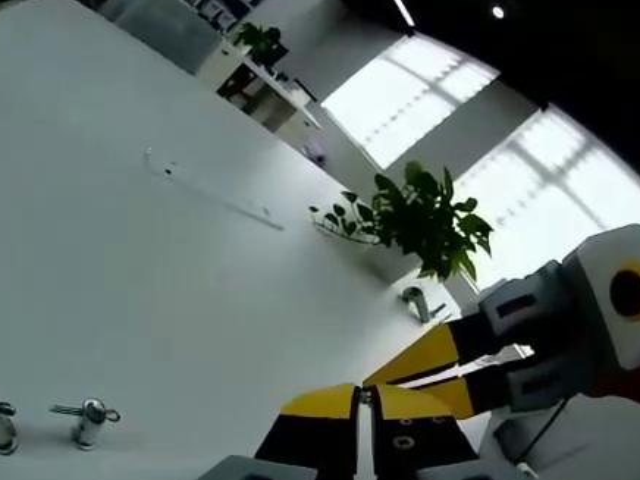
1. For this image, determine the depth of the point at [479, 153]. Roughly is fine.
2.5 meters
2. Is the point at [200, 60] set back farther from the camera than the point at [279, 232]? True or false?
true
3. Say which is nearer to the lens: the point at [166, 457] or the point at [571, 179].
the point at [166, 457]
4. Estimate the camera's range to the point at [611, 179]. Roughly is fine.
1.7 meters
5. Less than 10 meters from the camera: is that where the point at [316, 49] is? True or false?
true
